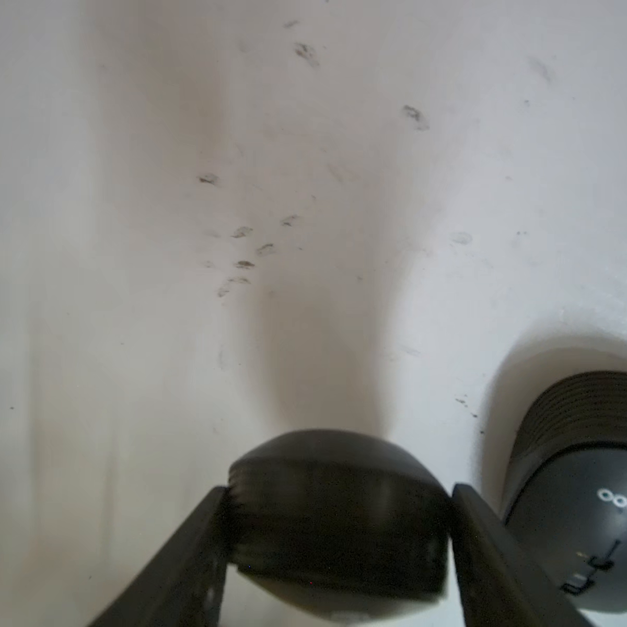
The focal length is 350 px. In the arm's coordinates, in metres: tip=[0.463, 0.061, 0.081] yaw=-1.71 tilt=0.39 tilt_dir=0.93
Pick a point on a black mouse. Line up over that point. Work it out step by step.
Black mouse: at (332, 466)
Where the gripper would land: (336, 509)
Gap right in the picture ≈ 0.003 m
Gap up in the picture ≈ 0.022 m
Picture right, in the arm's axes = (cos(yaw), sin(yaw)) = (cos(-1.71), sin(-1.71)) = (-0.139, -0.990)
Picture up, in the arm's axes = (-sin(yaw), cos(yaw)) = (0.990, -0.139)
Move = gap right × picture right + gap up × picture up = 0.003 × (-0.139, -0.990) + 0.022 × (0.990, -0.139) = (0.021, -0.006) m
New position = tip + move = (0.463, 0.061) + (0.021, -0.006) = (0.484, 0.055) m
Distance to move = √(0.021² + (-0.006)²) = 0.022 m
Lined up already (within 0.02 m)? 0.022 ≥ 0.02, so no
